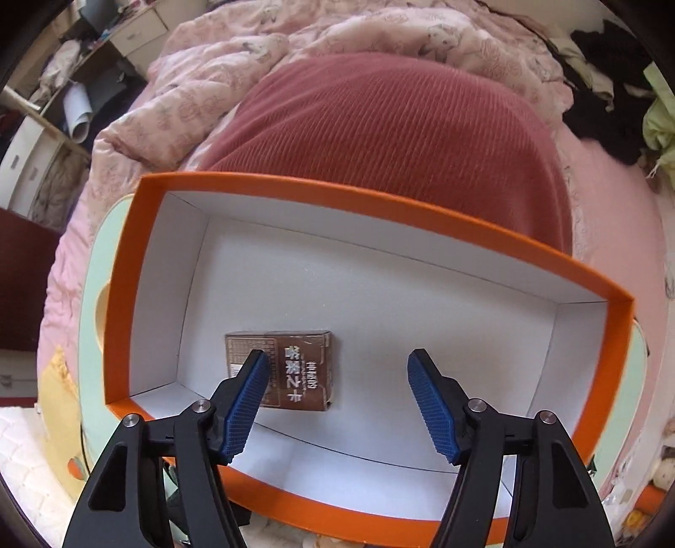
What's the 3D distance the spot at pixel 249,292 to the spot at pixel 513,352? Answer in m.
around 0.161 metres
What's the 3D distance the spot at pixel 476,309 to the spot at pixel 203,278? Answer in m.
around 0.167 metres
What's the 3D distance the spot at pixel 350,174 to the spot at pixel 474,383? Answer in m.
around 0.138 metres
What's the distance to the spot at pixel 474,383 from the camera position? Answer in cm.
around 12.6 centimetres
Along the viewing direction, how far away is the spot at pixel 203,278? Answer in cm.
around 15.5 centimetres
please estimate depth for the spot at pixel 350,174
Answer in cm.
around 13.7 centimetres
